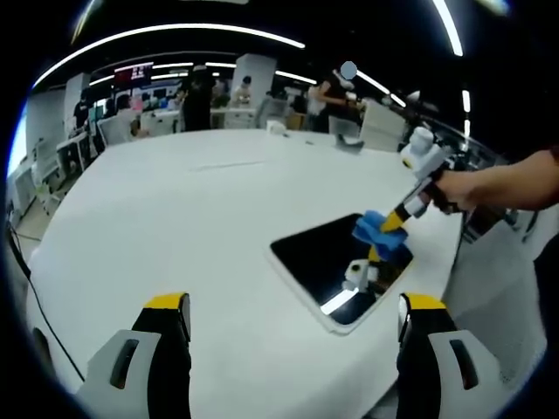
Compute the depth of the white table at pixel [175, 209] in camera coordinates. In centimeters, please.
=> 30.0 centimetres.
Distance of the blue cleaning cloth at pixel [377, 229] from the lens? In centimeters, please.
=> 31.3 centimetres.
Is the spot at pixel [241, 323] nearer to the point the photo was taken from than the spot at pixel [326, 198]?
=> Yes.
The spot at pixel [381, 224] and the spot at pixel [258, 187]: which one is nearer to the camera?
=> The spot at pixel [381, 224].
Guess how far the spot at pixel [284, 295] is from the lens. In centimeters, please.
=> 20.6 centimetres.
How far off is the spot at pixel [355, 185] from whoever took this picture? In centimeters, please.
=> 54.6 centimetres.
